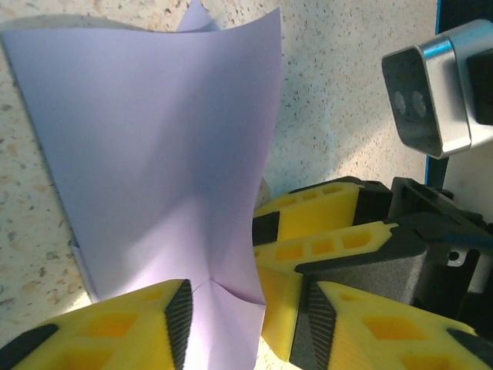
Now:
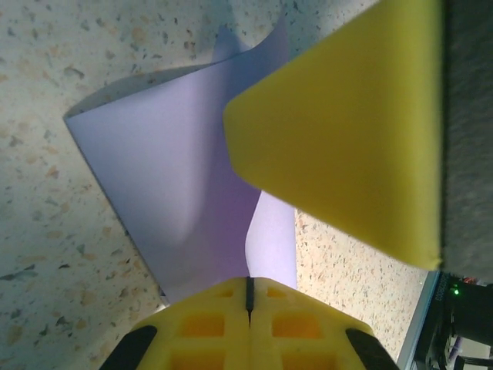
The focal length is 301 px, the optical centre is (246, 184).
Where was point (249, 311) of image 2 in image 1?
on the gripper
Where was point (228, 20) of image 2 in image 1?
out of view
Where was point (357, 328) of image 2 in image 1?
on the gripper
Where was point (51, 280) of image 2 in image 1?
out of view
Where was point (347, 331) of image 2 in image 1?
on the gripper
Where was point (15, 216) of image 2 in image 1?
out of view
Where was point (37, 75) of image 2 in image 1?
out of view
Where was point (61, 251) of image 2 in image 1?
out of view
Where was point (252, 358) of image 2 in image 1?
on the gripper
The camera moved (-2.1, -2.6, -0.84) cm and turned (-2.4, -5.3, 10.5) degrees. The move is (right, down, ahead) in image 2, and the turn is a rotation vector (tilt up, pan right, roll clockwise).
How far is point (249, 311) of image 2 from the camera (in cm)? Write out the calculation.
In image 1: it moves with the camera, so can't triangulate
Estimated depth: about 6.9 cm
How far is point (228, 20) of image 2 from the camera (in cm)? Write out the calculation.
In image 1: out of view, so can't triangulate
Estimated depth: about 11.3 cm
